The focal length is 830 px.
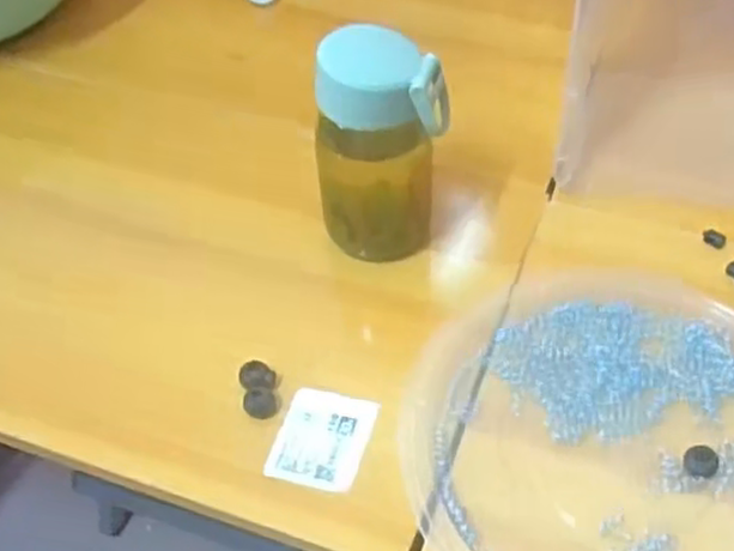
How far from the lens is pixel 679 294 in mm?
509

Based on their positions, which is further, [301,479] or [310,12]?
[310,12]

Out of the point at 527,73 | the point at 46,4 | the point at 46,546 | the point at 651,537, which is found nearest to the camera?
the point at 651,537

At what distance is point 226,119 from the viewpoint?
69.7cm

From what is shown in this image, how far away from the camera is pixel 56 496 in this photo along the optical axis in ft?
3.20

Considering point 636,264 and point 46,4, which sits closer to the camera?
point 636,264

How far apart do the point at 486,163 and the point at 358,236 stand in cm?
13.3

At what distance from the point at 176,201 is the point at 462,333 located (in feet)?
0.87

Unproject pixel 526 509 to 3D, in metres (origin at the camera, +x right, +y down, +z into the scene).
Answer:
(0.083, 0.122, 0.423)

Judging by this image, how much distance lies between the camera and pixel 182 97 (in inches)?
27.90

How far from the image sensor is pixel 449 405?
1.529ft

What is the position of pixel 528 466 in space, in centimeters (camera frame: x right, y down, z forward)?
(8.7, 10.3, 43.9)

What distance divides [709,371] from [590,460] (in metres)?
0.09

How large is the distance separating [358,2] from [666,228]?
0.37 metres

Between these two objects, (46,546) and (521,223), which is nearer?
(521,223)

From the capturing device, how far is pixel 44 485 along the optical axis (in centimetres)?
98.1

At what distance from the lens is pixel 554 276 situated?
0.54m

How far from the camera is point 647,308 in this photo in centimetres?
50.0

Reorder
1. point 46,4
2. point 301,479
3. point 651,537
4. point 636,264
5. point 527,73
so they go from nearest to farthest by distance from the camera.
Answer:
point 651,537 → point 301,479 → point 636,264 → point 527,73 → point 46,4

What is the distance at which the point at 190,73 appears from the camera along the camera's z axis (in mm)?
724

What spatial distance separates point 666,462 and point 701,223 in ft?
0.65

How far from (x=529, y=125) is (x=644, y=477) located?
12.28 inches

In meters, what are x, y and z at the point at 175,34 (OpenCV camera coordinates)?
(-0.166, -0.211, 0.756)
